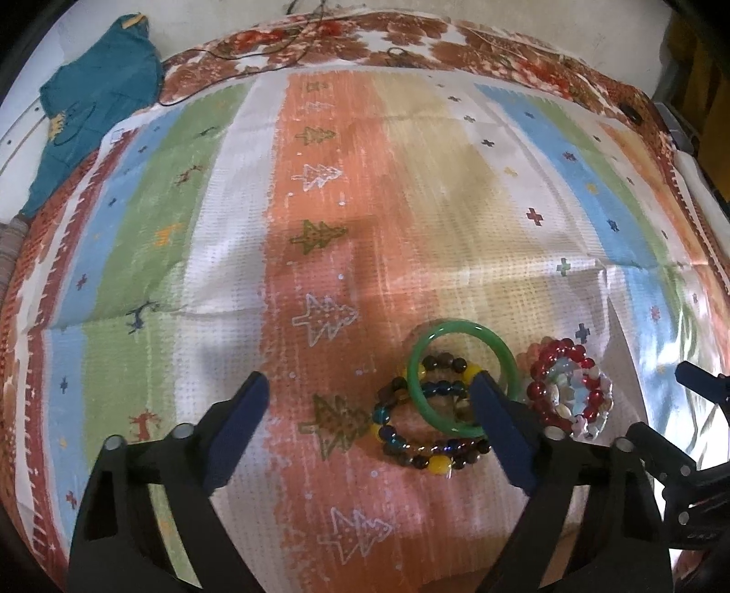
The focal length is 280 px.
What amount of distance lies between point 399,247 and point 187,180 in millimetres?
226

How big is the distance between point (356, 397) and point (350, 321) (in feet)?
0.15

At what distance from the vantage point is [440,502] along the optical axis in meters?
0.13

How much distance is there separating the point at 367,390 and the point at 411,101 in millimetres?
343

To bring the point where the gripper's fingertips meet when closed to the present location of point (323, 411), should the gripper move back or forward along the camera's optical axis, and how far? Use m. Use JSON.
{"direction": "forward", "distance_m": 0.019}

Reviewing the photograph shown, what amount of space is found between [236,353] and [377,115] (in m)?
0.29

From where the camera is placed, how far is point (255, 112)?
0.891ft

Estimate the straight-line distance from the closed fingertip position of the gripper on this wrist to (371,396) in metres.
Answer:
0.03

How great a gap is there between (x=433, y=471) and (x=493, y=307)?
0.11 metres

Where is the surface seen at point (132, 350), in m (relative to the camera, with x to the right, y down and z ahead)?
(-0.175, 0.037, 0.150)

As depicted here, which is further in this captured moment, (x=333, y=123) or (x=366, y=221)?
(x=333, y=123)

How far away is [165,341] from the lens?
0.509 feet

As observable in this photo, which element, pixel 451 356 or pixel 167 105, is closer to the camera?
pixel 451 356

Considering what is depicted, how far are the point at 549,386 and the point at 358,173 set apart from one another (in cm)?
22.3

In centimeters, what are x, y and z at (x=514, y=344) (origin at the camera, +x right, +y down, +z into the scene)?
(9.7, 2.9, 16.9)

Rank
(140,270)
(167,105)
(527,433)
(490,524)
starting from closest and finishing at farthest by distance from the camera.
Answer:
(527,433) → (490,524) → (140,270) → (167,105)

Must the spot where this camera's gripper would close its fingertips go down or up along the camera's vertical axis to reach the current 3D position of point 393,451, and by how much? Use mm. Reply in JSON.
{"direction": "down", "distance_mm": 47}

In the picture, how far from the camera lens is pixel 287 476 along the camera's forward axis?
0.13 metres

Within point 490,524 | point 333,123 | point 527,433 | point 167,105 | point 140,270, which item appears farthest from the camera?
point 167,105

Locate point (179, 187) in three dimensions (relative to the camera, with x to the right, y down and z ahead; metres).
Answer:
(-0.193, -0.115, 0.219)

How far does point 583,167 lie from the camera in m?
0.27

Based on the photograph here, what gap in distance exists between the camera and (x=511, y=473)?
6.8 centimetres

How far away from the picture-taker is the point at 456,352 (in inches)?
6.62

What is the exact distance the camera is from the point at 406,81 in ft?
1.08

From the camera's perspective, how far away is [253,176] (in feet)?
0.73

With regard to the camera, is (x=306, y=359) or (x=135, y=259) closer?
(x=306, y=359)

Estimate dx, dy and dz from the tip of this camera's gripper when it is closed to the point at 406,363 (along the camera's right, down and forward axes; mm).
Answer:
(22, 3, 35)
